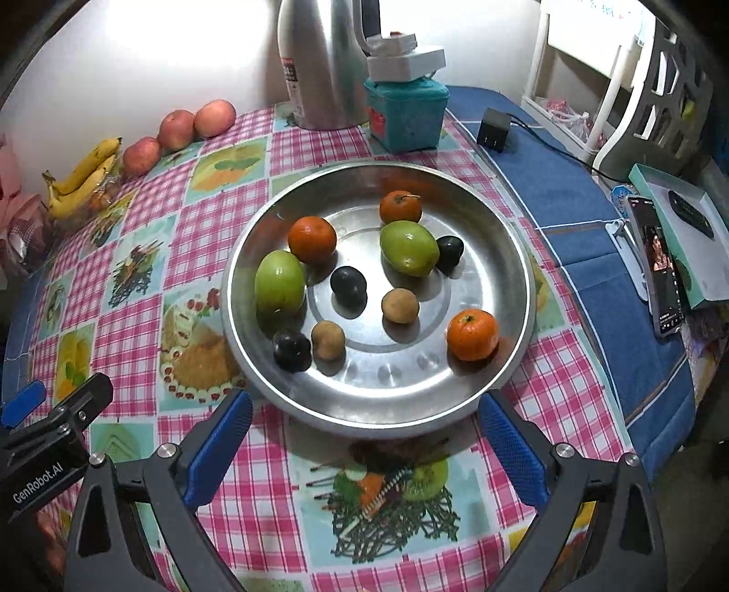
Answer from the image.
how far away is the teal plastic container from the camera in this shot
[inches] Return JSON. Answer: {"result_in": 9.5}
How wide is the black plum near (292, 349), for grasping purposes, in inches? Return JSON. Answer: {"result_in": 1.0}
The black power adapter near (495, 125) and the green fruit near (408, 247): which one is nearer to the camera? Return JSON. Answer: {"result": "green fruit"}
